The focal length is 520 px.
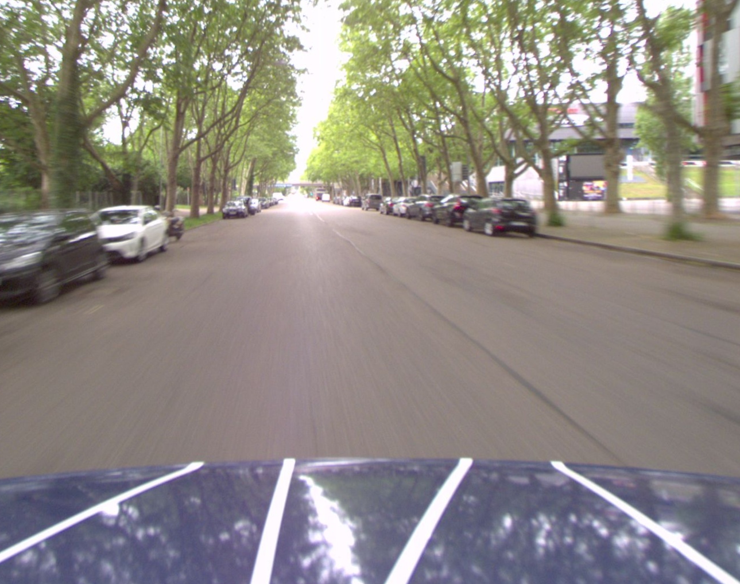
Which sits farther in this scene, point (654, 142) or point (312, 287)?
point (654, 142)

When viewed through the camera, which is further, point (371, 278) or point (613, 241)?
point (613, 241)

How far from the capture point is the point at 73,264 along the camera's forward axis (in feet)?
28.2

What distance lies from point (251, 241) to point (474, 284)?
1021cm

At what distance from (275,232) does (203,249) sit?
6.96 metres

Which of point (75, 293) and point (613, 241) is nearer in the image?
point (75, 293)

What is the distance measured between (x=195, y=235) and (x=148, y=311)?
52.4ft

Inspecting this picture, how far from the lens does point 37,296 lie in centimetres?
742

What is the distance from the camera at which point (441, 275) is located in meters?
11.9

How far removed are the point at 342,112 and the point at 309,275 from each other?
46.7 meters

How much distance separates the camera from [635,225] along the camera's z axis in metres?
25.9

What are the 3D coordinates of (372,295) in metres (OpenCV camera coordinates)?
(-0.03, 0.03, 9.37)

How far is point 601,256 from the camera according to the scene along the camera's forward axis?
16.8m

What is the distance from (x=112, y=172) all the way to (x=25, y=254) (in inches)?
1451

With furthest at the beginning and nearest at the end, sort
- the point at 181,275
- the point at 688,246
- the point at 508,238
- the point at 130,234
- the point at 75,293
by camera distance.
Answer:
the point at 508,238
the point at 688,246
the point at 130,234
the point at 181,275
the point at 75,293

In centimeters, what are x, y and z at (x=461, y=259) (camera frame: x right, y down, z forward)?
(234, -97, 1483)

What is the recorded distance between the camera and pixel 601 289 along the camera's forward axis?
1052 cm

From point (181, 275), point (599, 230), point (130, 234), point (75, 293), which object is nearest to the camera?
point (75, 293)

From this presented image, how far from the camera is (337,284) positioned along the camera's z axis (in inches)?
411

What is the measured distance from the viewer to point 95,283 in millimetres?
9875

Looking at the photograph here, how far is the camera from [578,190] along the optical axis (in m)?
72.9

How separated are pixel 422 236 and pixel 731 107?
15459mm

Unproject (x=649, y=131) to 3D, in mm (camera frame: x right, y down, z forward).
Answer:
(29946, -17901, 60334)
